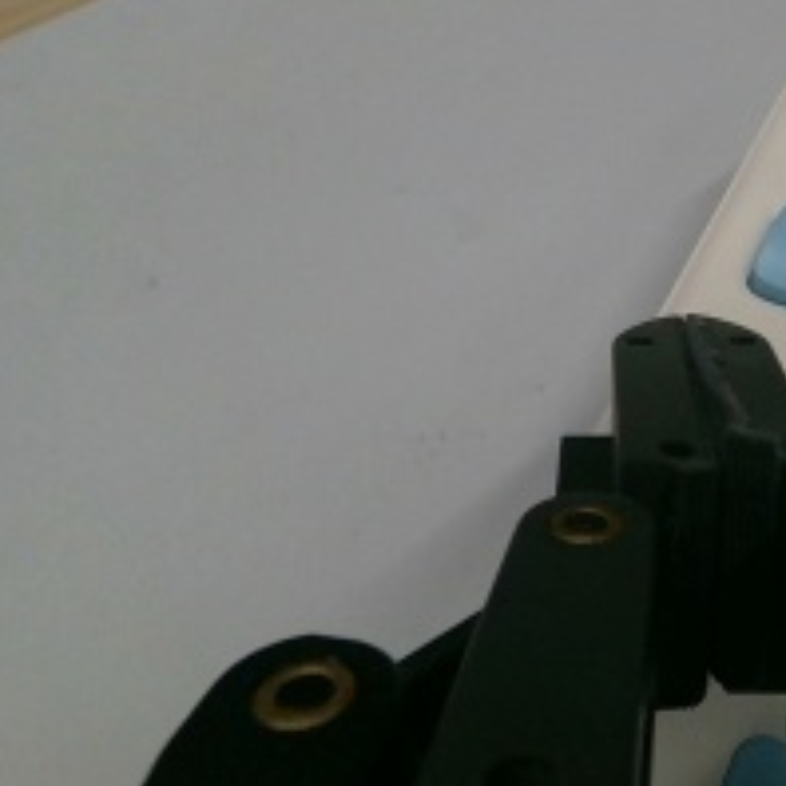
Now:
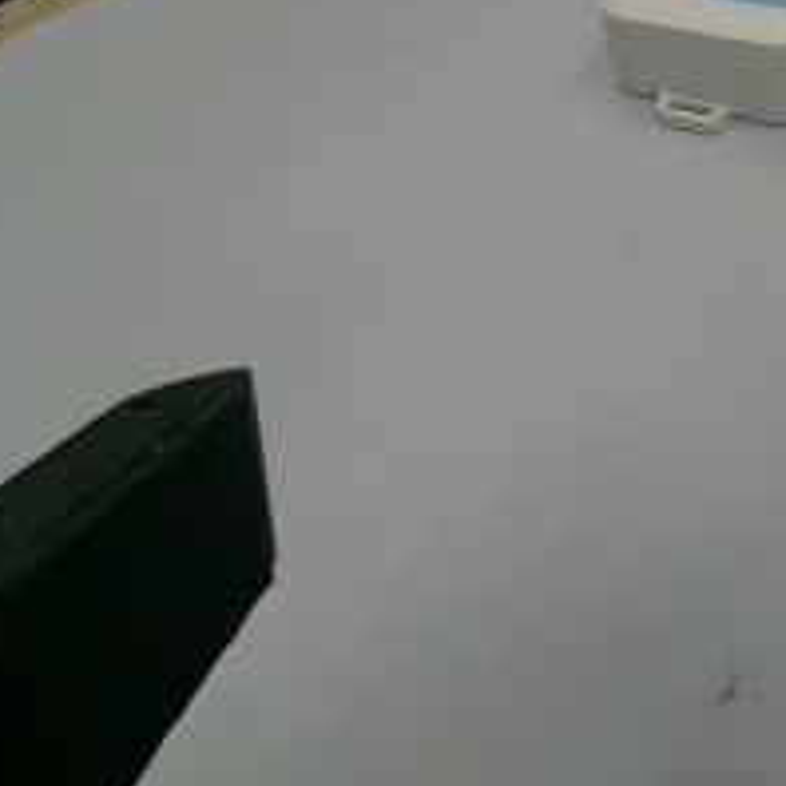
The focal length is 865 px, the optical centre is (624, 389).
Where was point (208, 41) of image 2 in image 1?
out of view
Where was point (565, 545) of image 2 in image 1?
out of view
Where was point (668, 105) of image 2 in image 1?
out of view
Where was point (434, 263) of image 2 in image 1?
out of view
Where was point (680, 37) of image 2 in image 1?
out of view
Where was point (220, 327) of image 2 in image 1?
out of view
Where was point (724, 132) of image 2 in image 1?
out of view
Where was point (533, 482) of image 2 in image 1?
out of view
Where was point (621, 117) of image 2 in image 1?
out of view
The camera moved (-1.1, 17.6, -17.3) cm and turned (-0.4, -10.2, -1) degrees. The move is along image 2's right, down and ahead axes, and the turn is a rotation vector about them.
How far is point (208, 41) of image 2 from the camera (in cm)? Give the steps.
In image 1: out of view, so can't triangulate
Depth by eye ≈ 34.2 cm
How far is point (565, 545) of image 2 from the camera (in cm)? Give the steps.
In image 1: out of view, so can't triangulate
Depth by eye ≈ 18.9 cm
